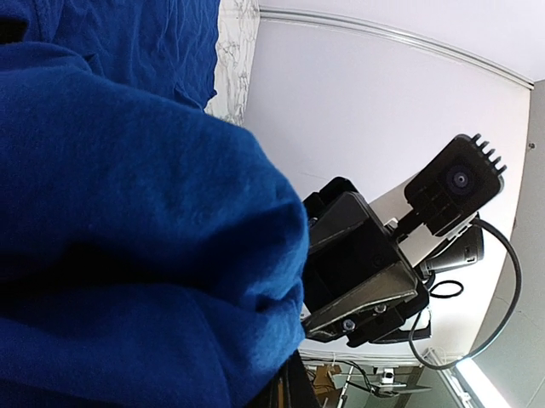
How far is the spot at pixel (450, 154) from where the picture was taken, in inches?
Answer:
The spot at pixel (450, 154) sits about 5.1 inches away.
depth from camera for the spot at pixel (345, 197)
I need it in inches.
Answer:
It's roughly 6.2 inches from the lens.
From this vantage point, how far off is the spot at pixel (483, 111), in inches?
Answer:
Close to 28.1 inches.
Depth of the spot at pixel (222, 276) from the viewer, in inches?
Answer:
I'd estimate 2.8 inches.
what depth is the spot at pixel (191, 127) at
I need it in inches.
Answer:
Roughly 2.2 inches.
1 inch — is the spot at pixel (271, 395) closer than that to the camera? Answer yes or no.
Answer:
No.
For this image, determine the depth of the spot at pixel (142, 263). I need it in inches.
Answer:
I'd estimate 2.6 inches.
